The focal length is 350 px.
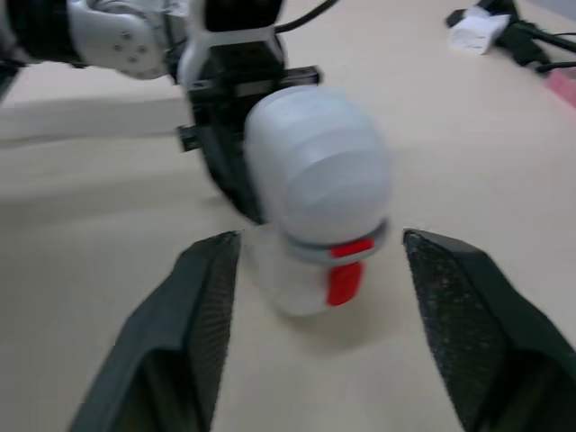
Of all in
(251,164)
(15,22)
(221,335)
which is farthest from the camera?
(15,22)

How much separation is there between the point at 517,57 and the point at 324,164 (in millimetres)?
437

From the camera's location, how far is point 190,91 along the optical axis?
18.9cm

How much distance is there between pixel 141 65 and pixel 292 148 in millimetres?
201

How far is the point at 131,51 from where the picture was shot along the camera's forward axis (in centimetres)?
25.4

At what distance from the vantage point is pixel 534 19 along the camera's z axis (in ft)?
1.651

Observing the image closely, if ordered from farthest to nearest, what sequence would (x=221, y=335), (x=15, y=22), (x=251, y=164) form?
(x=15, y=22)
(x=251, y=164)
(x=221, y=335)

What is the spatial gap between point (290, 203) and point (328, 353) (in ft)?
0.275

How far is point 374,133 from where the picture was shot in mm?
130

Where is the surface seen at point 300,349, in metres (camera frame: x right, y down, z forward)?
(0.005, 0.065, 0.171)

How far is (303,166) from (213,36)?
0.114 meters

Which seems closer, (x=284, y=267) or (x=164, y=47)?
(x=284, y=267)

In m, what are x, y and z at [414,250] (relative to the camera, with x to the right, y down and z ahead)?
(0.034, 0.009, 0.097)

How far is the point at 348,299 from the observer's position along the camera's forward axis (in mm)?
158

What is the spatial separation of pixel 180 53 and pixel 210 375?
238mm

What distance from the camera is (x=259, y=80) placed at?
19.0 cm

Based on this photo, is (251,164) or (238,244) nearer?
(238,244)

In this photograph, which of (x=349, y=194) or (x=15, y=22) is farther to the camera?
(x=15, y=22)

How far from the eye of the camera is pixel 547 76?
0.408m

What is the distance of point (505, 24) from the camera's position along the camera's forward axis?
0.440 metres

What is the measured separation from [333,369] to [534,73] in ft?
1.447

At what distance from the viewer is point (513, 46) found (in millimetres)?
428

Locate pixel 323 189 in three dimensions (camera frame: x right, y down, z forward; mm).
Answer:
(11, -9, 119)
